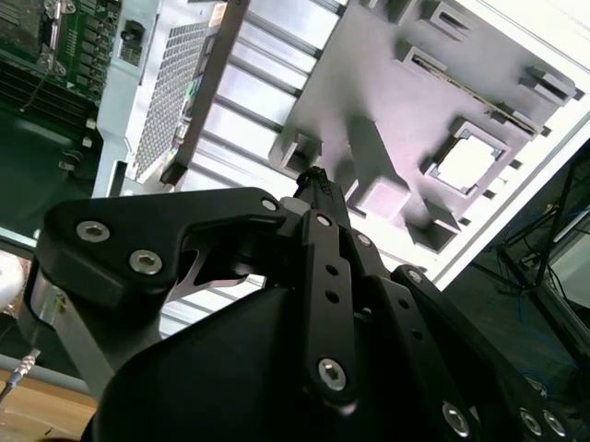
Input: Compute the depth of the tray near 369,92 in camera coordinates. Use centimeters. Answer in a sentence.
Output: From where the picture was taken, the tray near 369,92 is about 34.0 centimetres away.
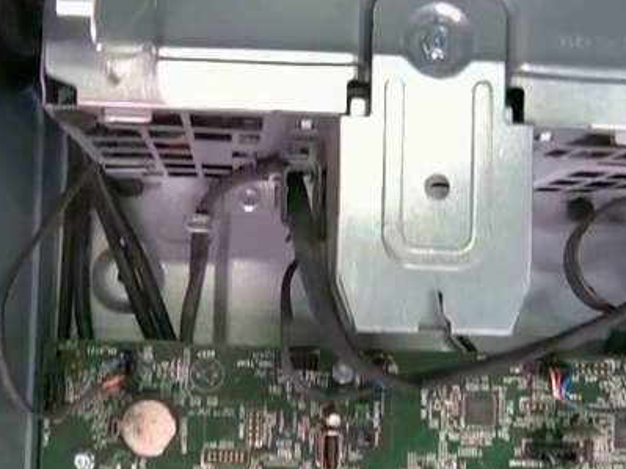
Input: Compute the depth of the round coin battery near 146,425 in camera coordinates. Use centimeters. Answer in a sentence.
Output: From where the picture was taken, the round coin battery near 146,425 is about 21.4 centimetres away.
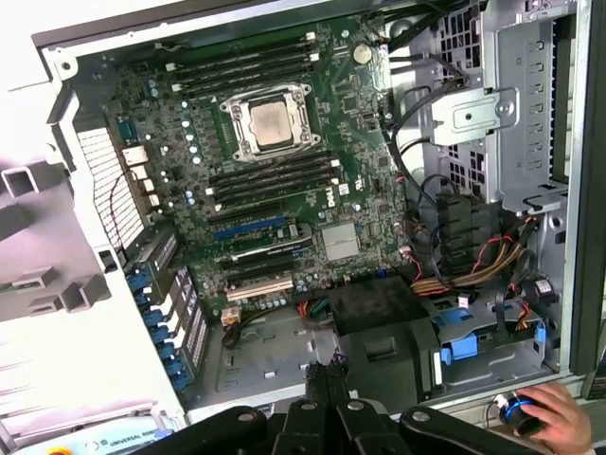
Input: Compute the depth of the socket near 267,118 in camera coordinates. Use centimeters. Answer in a sentence.
Output: From where the picture was taken, the socket near 267,118 is about 41.7 centimetres away.
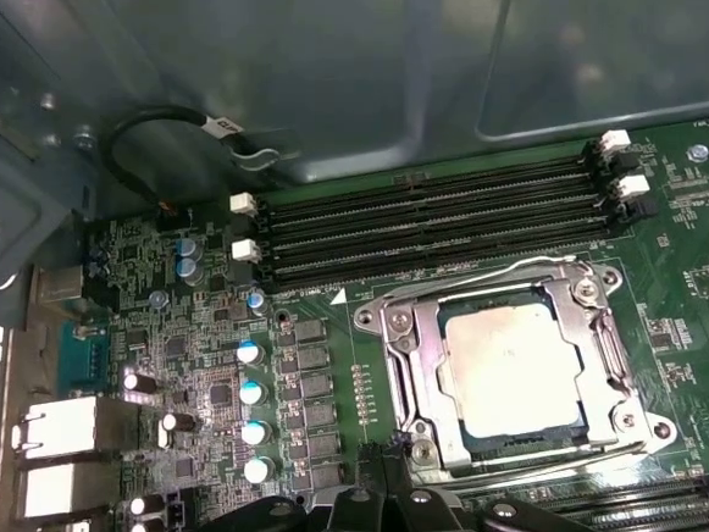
Input: Compute the depth of the cpu near 511,369 in camera coordinates. Use centimeters. Answer in a sentence.
Output: From where the picture was taken, the cpu near 511,369 is about 16.8 centimetres away.
